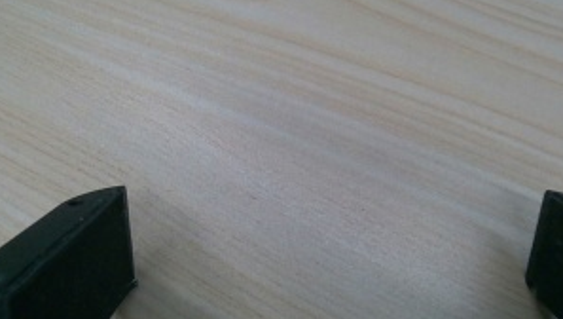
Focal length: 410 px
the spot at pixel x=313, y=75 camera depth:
0.121 m.
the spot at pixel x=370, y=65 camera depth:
0.122 m.
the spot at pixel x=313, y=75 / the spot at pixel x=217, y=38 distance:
0.033 m.
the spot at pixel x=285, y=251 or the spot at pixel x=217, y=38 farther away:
The spot at pixel x=217, y=38.
